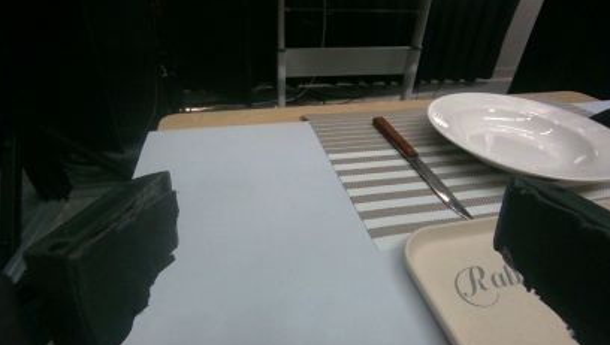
At what distance from the camera does the spot at (552,63) appear? Roughly is fine.
1.3 m
Quick one: depth of the spot at (292,91)? Roughly is fine.
2.2 m
The spot at (353,199) is less than 0.7 m from camera, true? (yes/no)
yes
Need the farther of the spot at (180,268) and the spot at (230,33) from the camera.
the spot at (230,33)
